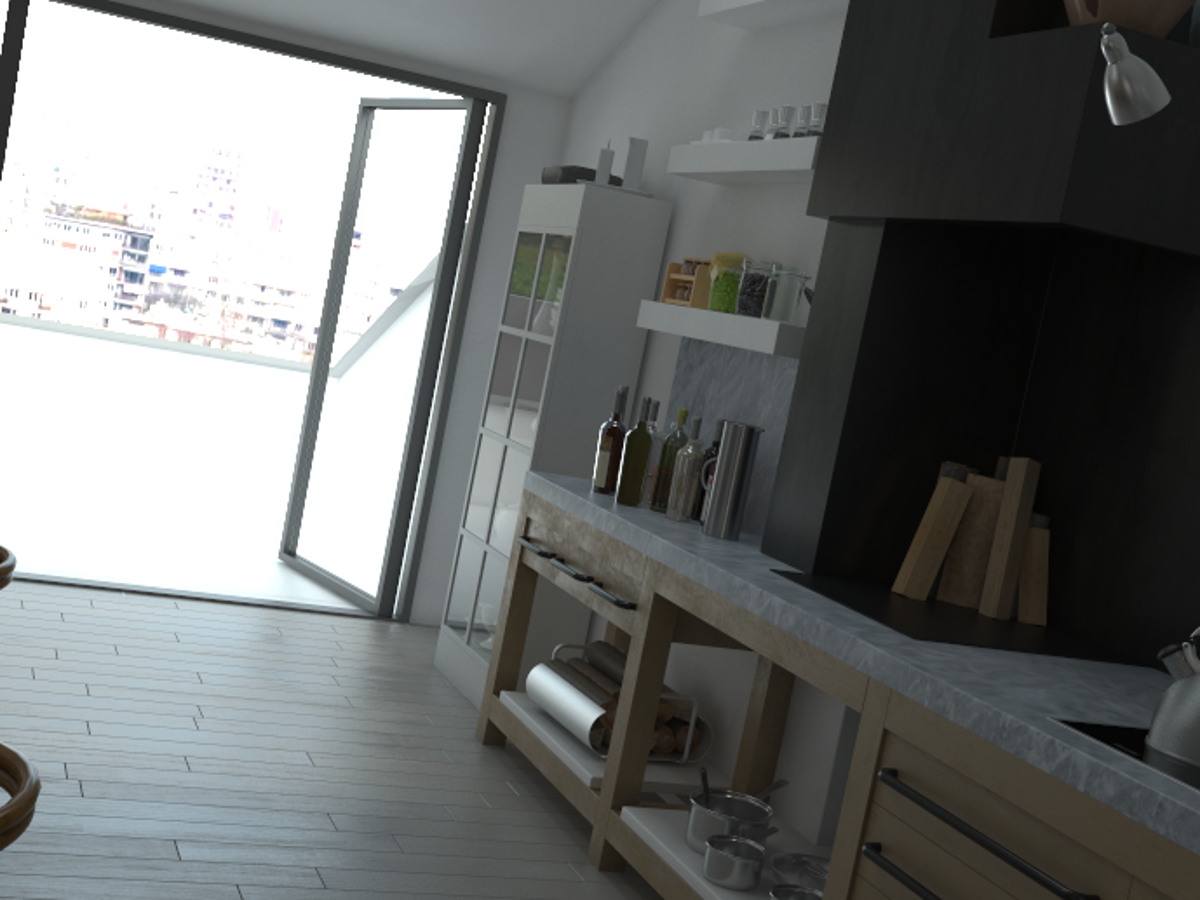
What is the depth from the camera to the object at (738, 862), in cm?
388.2
